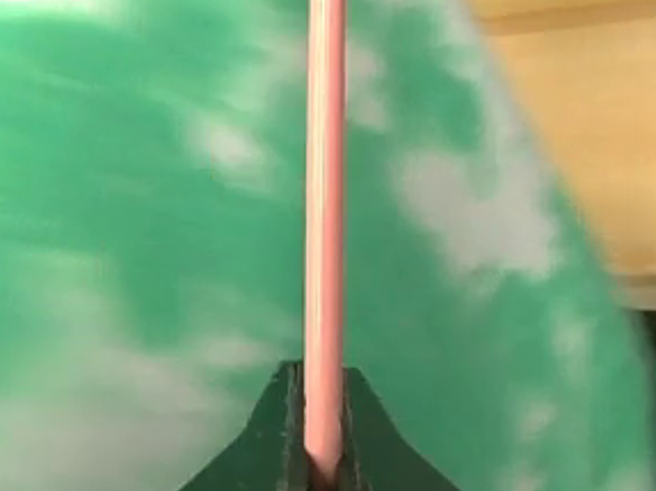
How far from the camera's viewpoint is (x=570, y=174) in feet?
1.958

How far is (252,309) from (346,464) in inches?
2.53

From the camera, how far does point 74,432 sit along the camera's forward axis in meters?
0.134

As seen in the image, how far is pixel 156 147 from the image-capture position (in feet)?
0.517

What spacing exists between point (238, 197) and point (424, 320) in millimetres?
48

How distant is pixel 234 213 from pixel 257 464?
0.238 feet

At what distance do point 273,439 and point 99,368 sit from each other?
0.151 feet

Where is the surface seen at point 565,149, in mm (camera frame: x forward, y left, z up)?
(607, -161, 65)

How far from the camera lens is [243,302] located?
6.19 inches

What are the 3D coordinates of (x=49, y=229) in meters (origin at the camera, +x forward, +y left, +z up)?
(0.142, 0.044, 0.002)

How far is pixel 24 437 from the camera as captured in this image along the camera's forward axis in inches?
5.11

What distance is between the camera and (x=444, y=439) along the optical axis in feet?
0.587

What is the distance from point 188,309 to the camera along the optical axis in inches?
5.96

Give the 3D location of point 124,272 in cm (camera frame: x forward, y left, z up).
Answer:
(14.7, 3.3, -0.5)

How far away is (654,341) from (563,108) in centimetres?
18.2

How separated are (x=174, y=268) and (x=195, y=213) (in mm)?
11

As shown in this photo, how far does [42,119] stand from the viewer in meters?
0.147

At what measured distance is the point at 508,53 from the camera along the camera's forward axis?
2.174 ft
